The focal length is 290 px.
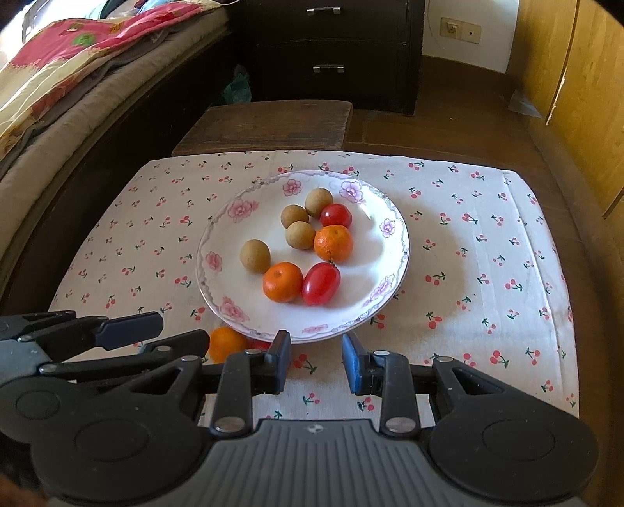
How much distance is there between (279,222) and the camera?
28.9 centimetres

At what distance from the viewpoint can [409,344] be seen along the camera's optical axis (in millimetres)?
216

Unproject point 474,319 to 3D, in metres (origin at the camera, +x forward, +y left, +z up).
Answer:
(0.217, -0.135, -0.041)

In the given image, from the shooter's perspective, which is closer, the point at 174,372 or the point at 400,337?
the point at 174,372

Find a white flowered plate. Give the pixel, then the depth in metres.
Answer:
(218, 233), 0.266 metres

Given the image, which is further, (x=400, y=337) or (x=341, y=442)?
(x=400, y=337)

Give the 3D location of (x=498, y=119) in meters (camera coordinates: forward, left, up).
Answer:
(0.825, -0.696, 0.574)

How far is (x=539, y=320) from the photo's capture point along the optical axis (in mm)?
202

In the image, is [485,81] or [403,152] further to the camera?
[485,81]

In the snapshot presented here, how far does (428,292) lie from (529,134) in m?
1.021

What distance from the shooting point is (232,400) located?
6.6 cm

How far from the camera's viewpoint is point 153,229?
1.025ft

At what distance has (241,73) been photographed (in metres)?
0.713

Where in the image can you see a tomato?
(257, 344)

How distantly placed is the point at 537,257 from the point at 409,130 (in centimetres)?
68.3

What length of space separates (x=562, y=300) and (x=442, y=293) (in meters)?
0.137

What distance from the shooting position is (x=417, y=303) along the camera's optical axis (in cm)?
23.4

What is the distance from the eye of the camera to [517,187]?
0.956ft

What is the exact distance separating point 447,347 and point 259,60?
3.004 feet
